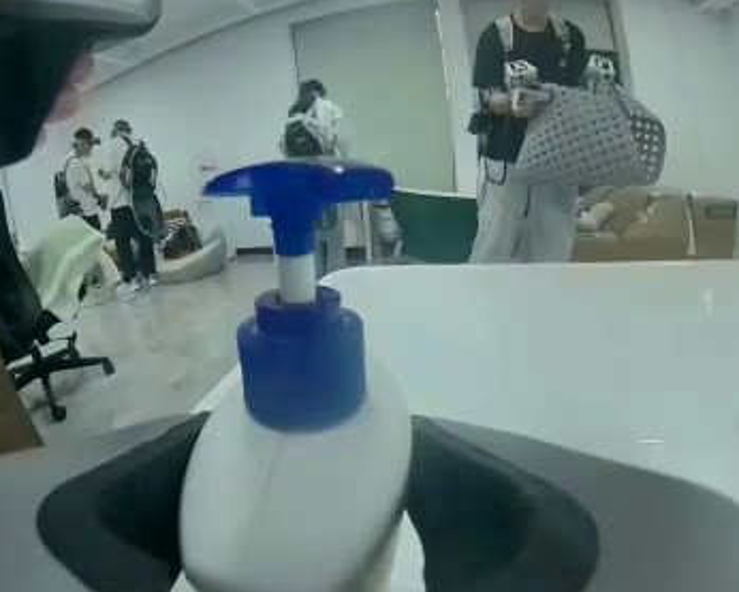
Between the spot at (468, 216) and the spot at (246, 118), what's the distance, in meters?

The direct distance between the spot at (468, 216) and the spot at (246, 118) works out to 2.51 m.

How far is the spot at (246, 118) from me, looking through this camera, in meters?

Measured from the camera, the spot at (246, 118) is 2.98 m away.

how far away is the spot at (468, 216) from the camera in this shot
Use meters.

The image puts the spot at (468, 216) at a depth of 2.44 m.

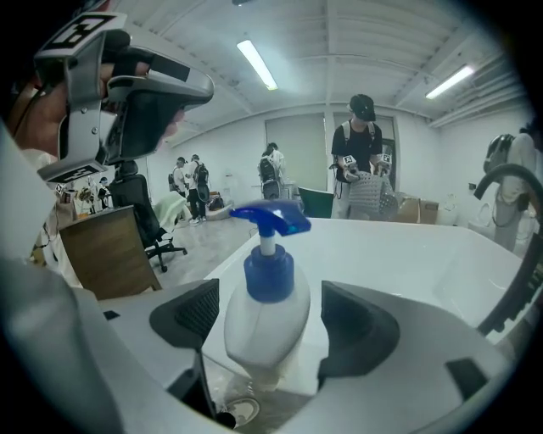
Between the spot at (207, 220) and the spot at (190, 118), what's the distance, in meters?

The direct distance between the spot at (207, 220) and the spot at (190, 118) works out to 2.82 m.

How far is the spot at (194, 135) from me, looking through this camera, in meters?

Measured from the camera, the spot at (194, 135) is 3.33 m away.

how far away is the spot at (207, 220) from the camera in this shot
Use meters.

The image puts the spot at (207, 220) at a depth of 3.04 m.

